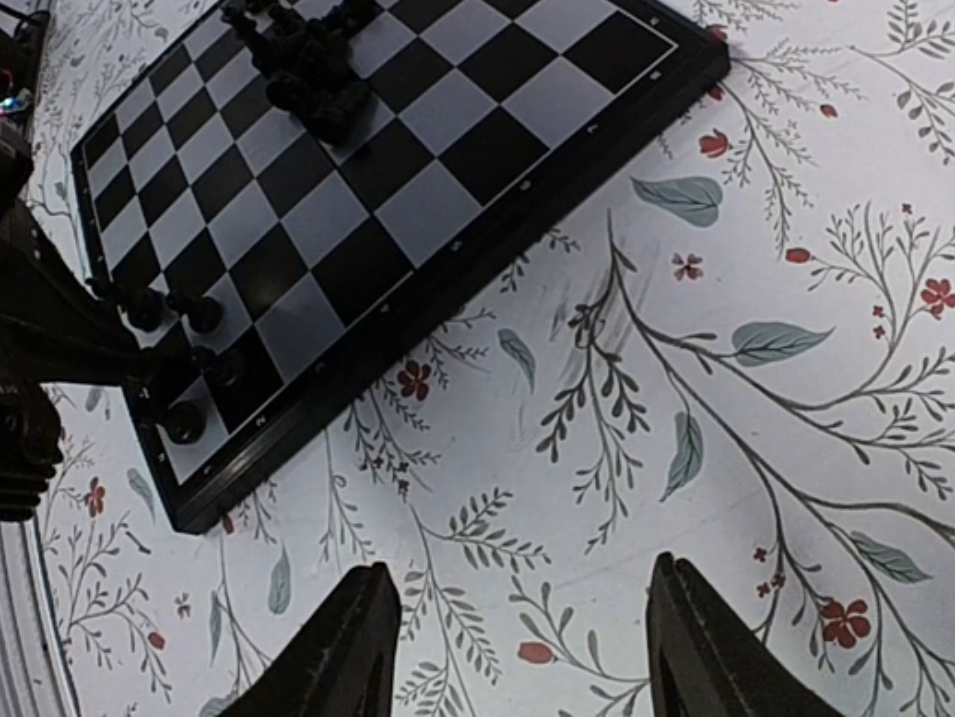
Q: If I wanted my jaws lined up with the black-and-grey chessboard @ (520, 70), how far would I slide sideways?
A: 4 mm right
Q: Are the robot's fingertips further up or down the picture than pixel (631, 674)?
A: up
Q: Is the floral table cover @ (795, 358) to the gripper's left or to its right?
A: right
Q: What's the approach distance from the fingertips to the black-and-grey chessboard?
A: 187 mm
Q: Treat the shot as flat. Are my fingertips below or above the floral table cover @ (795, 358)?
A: below
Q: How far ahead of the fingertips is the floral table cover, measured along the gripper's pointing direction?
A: 90 mm
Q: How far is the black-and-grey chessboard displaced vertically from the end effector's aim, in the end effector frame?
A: 57 mm up
